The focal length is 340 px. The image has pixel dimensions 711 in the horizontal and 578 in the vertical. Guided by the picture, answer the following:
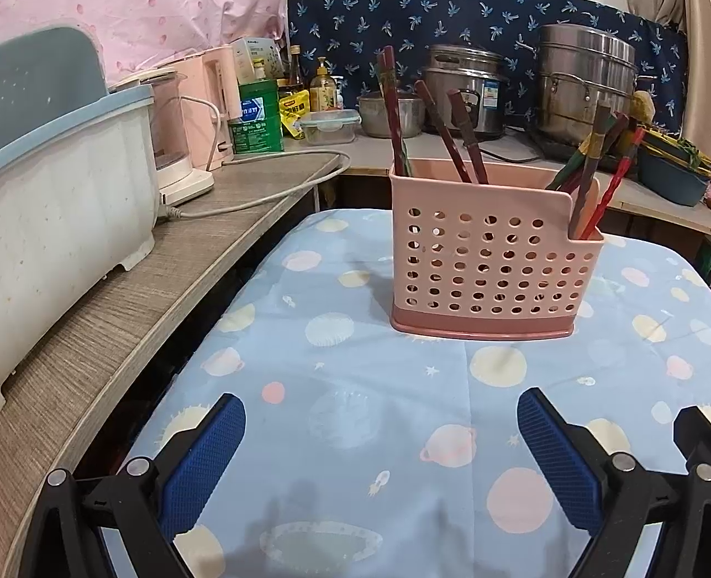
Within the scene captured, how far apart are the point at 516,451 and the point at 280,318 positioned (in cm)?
24.7

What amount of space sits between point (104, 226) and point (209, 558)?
288mm

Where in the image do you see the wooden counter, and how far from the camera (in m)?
[101, 332], 0.239 m

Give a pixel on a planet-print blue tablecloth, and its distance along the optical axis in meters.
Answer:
(377, 432), 0.230 meters

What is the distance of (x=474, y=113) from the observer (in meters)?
0.75

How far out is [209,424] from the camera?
0.271 feet

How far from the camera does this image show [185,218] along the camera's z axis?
40.8 cm

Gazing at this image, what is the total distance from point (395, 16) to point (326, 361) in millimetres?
1126

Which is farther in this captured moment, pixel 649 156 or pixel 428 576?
pixel 649 156

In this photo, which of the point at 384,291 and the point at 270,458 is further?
the point at 384,291

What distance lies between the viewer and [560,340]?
0.28 m

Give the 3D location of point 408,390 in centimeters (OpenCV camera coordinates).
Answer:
(4.1, 8.0, 25.8)

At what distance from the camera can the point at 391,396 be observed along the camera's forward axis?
25.4 cm

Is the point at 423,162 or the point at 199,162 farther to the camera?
the point at 199,162

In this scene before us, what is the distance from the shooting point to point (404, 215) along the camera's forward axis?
0.25 m

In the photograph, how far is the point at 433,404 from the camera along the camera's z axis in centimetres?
24.4

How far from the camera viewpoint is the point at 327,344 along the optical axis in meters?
0.30

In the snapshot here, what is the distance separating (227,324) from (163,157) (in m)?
0.37

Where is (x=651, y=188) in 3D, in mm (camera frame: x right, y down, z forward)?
(731, -258, 578)
